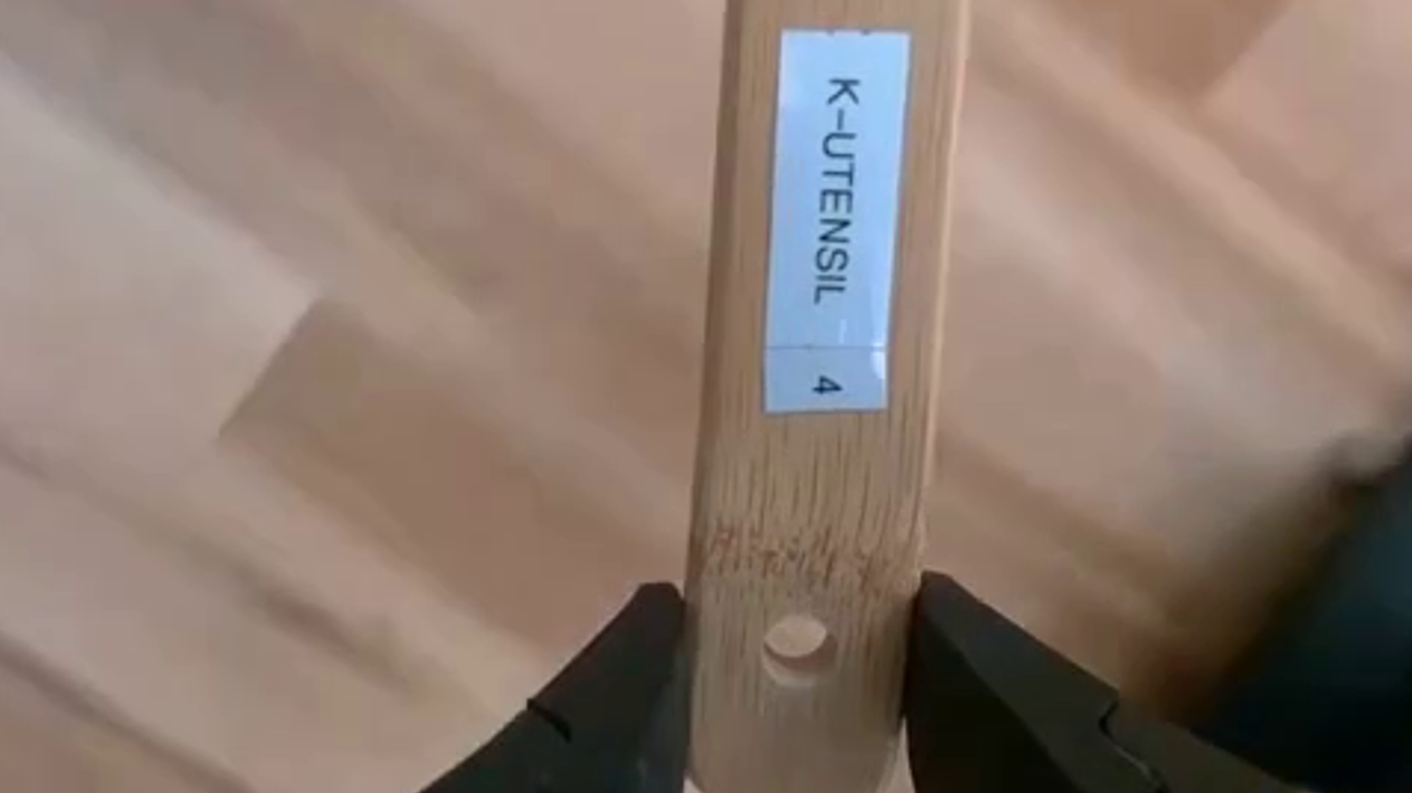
(1) What gripper opening do I need for the small white label at <842, 66>, in metres?
Solution: ~0.012 m
